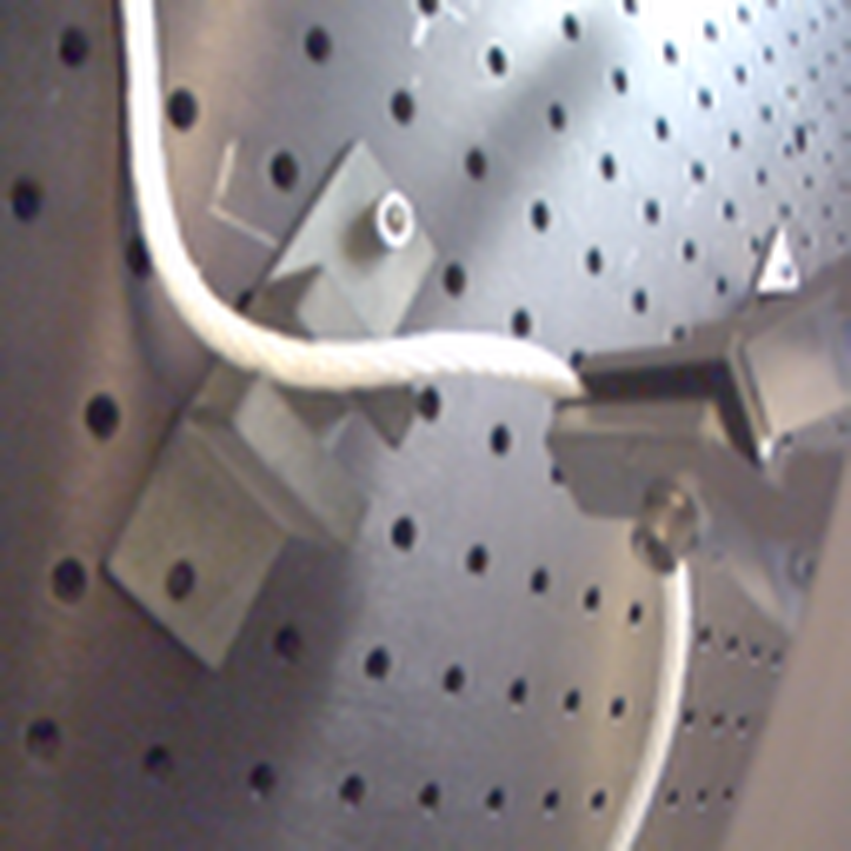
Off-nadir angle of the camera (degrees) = 36
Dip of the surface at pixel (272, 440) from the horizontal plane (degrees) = 2
